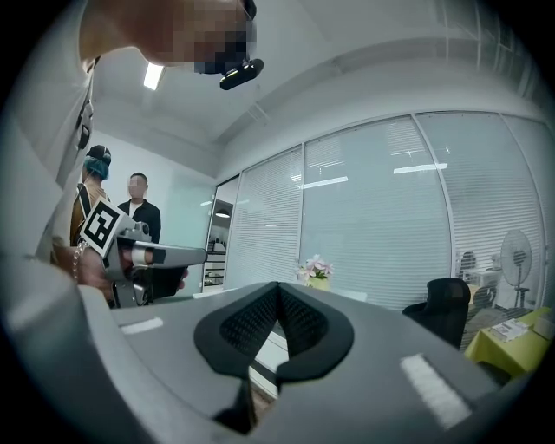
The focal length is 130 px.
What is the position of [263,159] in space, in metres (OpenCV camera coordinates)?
(-0.207, -0.800, 1.659)

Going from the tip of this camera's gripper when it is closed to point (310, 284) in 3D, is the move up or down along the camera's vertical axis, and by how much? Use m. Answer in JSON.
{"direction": "down", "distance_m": 0.249}

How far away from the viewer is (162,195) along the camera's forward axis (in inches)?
71.43

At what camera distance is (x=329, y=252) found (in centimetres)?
91.4

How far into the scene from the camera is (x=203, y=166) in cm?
240.4

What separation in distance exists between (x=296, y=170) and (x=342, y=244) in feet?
2.80

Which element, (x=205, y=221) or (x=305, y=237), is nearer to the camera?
(x=305, y=237)

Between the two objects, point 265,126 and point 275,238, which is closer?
point 275,238

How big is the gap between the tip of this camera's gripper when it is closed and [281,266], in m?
1.11

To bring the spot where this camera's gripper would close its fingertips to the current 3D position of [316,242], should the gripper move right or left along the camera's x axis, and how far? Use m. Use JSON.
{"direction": "right", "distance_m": 0.308}

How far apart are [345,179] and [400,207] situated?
45.6 centimetres

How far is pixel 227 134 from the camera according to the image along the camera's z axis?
2.50 m

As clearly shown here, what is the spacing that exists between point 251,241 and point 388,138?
1.67 metres

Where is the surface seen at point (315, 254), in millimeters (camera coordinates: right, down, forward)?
(285, 280, 982)

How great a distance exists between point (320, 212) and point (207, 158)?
2.67 metres

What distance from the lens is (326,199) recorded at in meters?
1.03

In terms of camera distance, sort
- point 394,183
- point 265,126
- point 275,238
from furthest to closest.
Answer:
point 265,126, point 275,238, point 394,183

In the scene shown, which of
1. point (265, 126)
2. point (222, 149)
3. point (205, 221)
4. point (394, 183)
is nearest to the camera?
point (394, 183)

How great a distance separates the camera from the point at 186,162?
2.17 meters

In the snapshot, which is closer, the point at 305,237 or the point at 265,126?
the point at 305,237

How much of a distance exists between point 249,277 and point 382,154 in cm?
171.9

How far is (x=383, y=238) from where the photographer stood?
70.7cm

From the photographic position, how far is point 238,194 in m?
1.88

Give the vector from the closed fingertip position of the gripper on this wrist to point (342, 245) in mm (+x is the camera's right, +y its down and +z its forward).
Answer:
(465, 140, 762)

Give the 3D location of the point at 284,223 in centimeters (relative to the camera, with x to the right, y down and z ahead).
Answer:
(5.9, 4.3, 124.0)

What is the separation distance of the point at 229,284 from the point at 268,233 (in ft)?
3.07

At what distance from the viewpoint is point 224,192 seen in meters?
2.69
